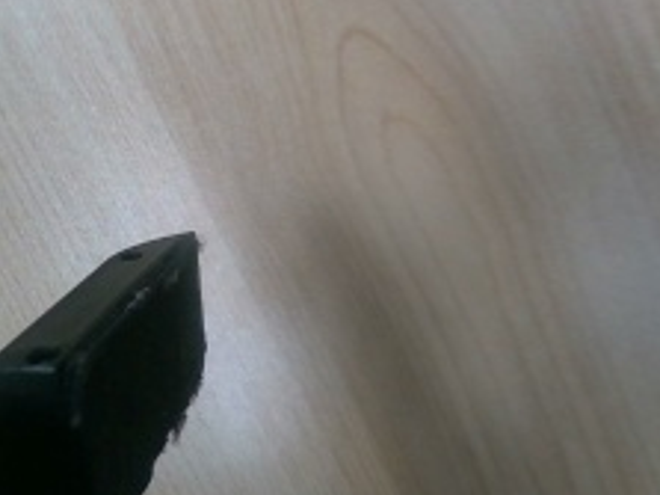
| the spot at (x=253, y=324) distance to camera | 15.4 cm |
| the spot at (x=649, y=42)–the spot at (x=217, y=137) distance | 10.4 cm |
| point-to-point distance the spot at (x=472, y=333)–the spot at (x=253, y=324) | 5.2 cm |
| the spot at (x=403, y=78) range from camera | 14.8 cm |
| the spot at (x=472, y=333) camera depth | 15.1 cm |
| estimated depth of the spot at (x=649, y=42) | 14.5 cm |
